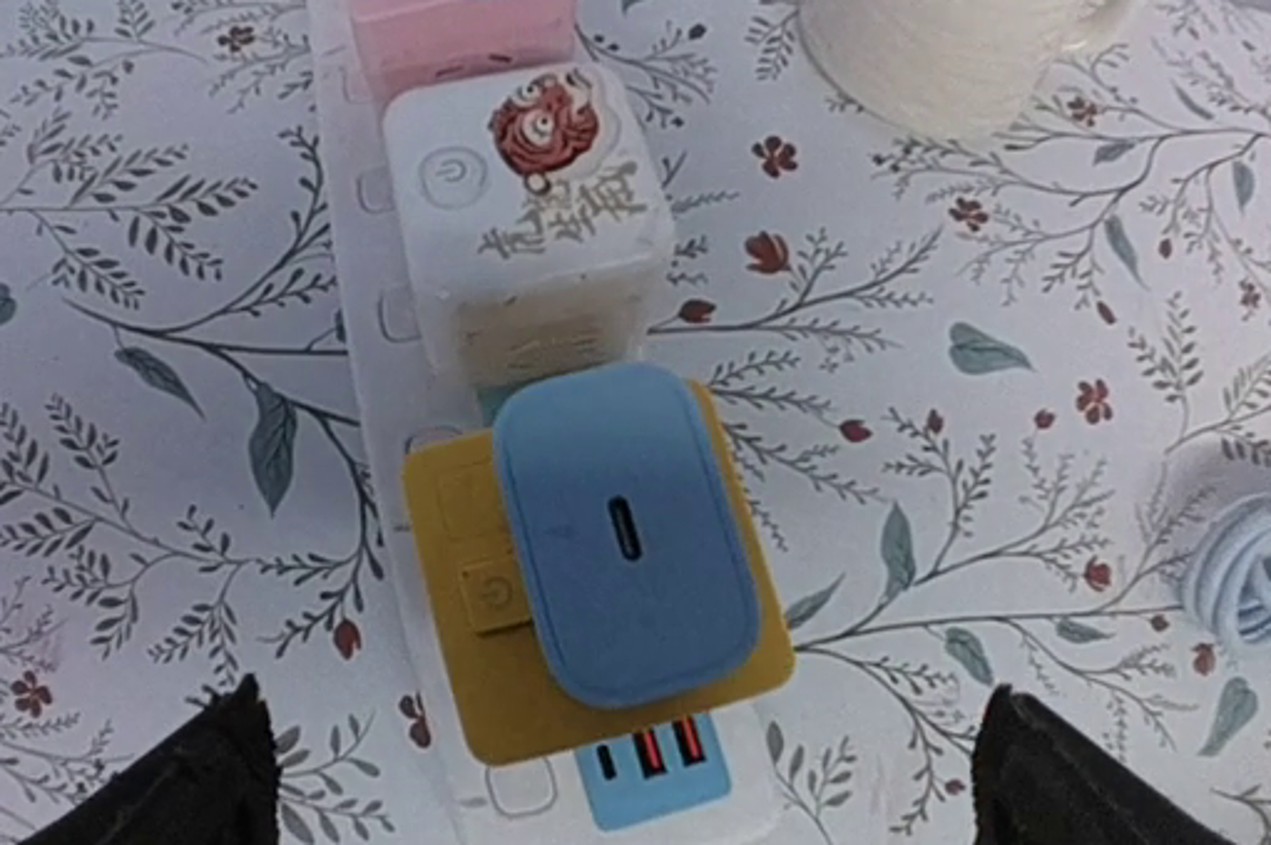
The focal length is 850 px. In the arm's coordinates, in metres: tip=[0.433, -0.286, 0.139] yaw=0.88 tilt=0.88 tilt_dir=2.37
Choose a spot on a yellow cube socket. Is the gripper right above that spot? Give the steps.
Yellow cube socket: pixel (463, 672)
Where the gripper would land: (604, 736)
Error right in the picture ≈ -0.024 m
Error up in the picture ≈ 0.010 m
Picture right, in the arm's axes = (cos(yaw), sin(yaw)) = (cos(0.88), sin(0.88)) = (0.637, 0.771)
Picture up, in the arm's axes = (-sin(yaw), cos(yaw)) = (-0.771, 0.637)
Move = error right × picture right + error up × picture up = -0.024 × (0.637, 0.771) + 0.010 × (-0.771, 0.637) = (-0.023, -0.012) m
New position = tip + move = (0.433, -0.286) + (-0.023, -0.012) = (0.410, -0.298) m
Length of the move = √((-0.023)² + (-0.012)²) = 0.026 m
Lined up (within 0.02 m)? 0.026 ≥ 0.02, so no
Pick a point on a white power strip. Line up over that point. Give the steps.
White power strip: pixel (583, 811)
Where the gripper would land: (604, 736)
Error right in the picture ≈ -0.001 m
Error up in the picture ≈ -0.022 m
Picture right, in the arm's axes = (cos(yaw), sin(yaw)) = (cos(0.88), sin(0.88)) = (0.637, 0.771)
Picture up, in the arm's axes = (-sin(yaw), cos(yaw)) = (-0.771, 0.637)
Move = error right × picture right + error up × picture up = -0.001 × (0.637, 0.771) + (-0.022) × (-0.771, 0.637) = (0.016, -0.015) m
New position = tip + move = (0.433, -0.286) + (0.016, -0.015) = (0.449, -0.301) m
Length of the move = √(0.016² + (-0.015)²) = 0.022 m
Already lined up (within 0.02 m)? 0.022 ≥ 0.02, so no
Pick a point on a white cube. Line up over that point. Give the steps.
White cube: pixel (533, 224)
Where the gripper would land: (604, 736)
Error right in the picture ≈ -0.015 m
Error up in the picture ≈ 0.098 m
Picture right, in the arm's axes = (cos(yaw), sin(yaw)) = (cos(0.88), sin(0.88)) = (0.637, 0.771)
Picture up, in the arm's axes = (-sin(yaw), cos(yaw)) = (-0.771, 0.637)
Move = error right × picture right + error up × picture up = -0.015 × (0.637, 0.771) + 0.098 × (-0.771, 0.637) = (-0.085, 0.051) m
New position = tip + move = (0.433, -0.286) + (-0.085, 0.051) = (0.348, -0.235) m
Length of the move = √((-0.085)² + 0.051²) = 0.099 m
Already lined up (within 0.02 m)? 0.099 ≥ 0.02, so no
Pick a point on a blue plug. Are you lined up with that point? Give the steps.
Blue plug: pixel (620, 560)
Where the gripper would land: (604, 736)
Error right in the picture ≈ -0.001 m
Error up in the picture ≈ 0.024 m
Picture right, in the arm's axes = (cos(yaw), sin(yaw)) = (cos(0.88), sin(0.88)) = (0.637, 0.771)
Picture up, in the arm's axes = (-sin(yaw), cos(yaw)) = (-0.771, 0.637)
Move = error right × picture right + error up × picture up = -0.001 × (0.637, 0.771) + 0.024 × (-0.771, 0.637) = (-0.019, 0.015) m
New position = tip + move = (0.433, -0.286) + (-0.019, 0.015) = (0.414, -0.271) m
Length of the move = √((-0.019)² + 0.015²) = 0.024 m
Lined up (within 0.02 m)? 0.024 ≥ 0.02, so no
